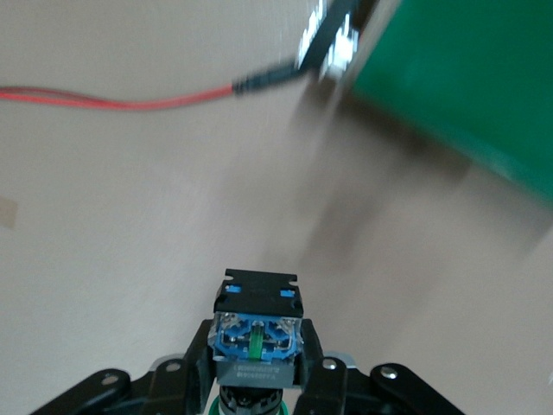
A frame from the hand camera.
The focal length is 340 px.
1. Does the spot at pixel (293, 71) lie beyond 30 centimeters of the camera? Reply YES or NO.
NO.
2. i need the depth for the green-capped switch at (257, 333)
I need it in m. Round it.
0.13 meters.
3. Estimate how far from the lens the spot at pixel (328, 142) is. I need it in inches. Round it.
9 inches.
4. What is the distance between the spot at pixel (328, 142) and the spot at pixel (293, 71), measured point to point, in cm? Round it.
5 centimeters.
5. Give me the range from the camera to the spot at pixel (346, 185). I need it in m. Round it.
0.22 meters.
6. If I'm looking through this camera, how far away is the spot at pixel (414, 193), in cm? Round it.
22 centimeters.
